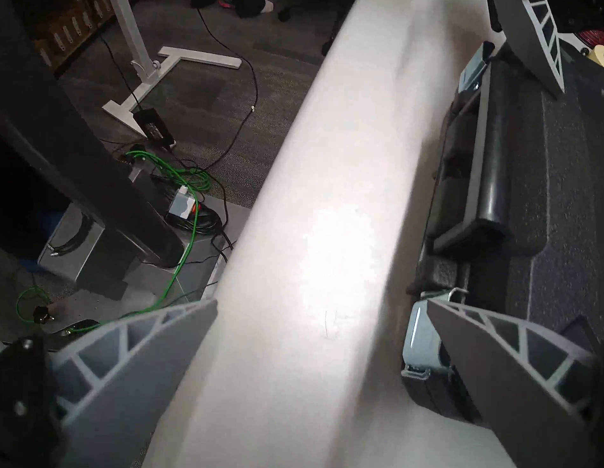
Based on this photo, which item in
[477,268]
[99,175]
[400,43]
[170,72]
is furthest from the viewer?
[170,72]

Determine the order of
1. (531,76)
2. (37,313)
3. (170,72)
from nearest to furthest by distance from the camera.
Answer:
(531,76), (37,313), (170,72)

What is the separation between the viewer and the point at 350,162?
256mm

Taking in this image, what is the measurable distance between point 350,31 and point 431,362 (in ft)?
1.16

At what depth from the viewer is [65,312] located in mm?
956

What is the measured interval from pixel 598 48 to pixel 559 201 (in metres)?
0.47

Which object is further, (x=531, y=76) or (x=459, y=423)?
(x=459, y=423)

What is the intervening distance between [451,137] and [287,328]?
0.17 meters

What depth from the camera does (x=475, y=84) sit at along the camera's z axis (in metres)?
0.20

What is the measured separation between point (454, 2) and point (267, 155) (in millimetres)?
985

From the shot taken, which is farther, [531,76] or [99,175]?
[99,175]

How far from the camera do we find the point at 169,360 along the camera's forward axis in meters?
0.08

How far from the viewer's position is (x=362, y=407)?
18.5 centimetres

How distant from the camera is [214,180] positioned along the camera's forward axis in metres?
1.23

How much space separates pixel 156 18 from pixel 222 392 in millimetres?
2190

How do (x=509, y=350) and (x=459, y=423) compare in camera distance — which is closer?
(x=509, y=350)

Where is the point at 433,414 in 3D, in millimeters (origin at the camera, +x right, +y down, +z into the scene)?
(82, 116, 183)

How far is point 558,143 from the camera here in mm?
130

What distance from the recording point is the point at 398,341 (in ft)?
0.66

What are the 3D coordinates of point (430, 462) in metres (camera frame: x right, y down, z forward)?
(0.078, 0.143, 0.172)

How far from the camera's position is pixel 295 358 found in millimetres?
196

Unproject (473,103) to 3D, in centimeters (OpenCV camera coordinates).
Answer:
(11.0, -8.4, 18.2)

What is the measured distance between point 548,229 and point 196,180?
123.6 centimetres
